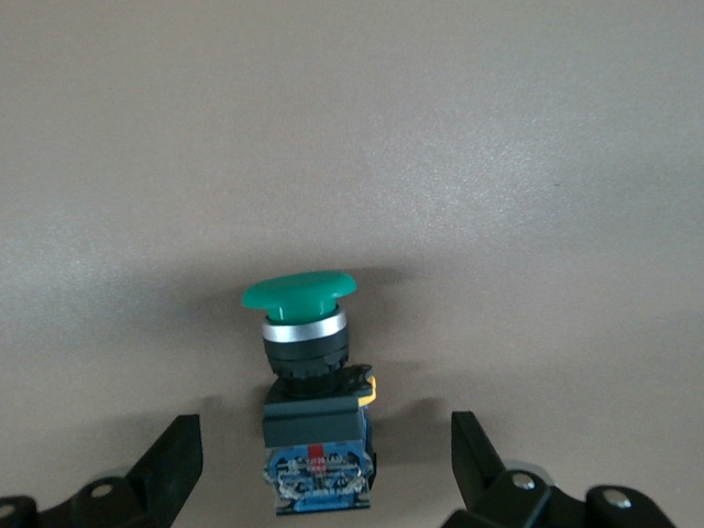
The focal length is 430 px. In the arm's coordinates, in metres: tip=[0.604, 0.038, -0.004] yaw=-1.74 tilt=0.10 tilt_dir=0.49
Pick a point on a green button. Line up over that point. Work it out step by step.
Green button: at (301, 330)
Spot straight below the gripper: (326, 420)
Offset right in the picture ~ -0.006 m
Offset up in the picture ~ 0.039 m
Picture right, in the arm's axes = (cos(yaw), sin(yaw)) = (cos(-1.74), sin(-1.74)) = (-0.168, -0.986)
Picture up, in the arm's axes = (-sin(yaw), cos(yaw)) = (0.986, -0.168)
Move = offset right * picture right + offset up * picture up = -0.006 * (-0.168, -0.986) + 0.039 * (0.986, -0.168) = (0.039, -0.001) m
Target = tip + move = (0.604, 0.038) + (0.039, -0.001) = (0.643, 0.037) m
Distance to move = sqrt(0.039**2 + (-0.001)**2) = 0.039 m
Lined up already (within 0.02 m)? 0.039 >= 0.02, so no
